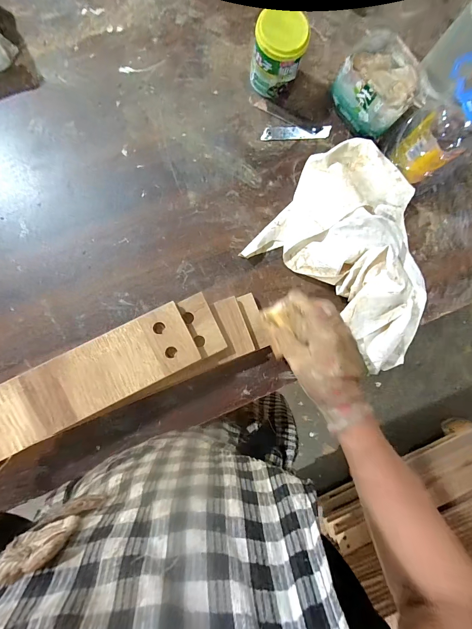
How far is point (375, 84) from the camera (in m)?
0.374
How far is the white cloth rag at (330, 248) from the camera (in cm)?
40.6
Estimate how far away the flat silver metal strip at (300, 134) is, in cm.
43.3
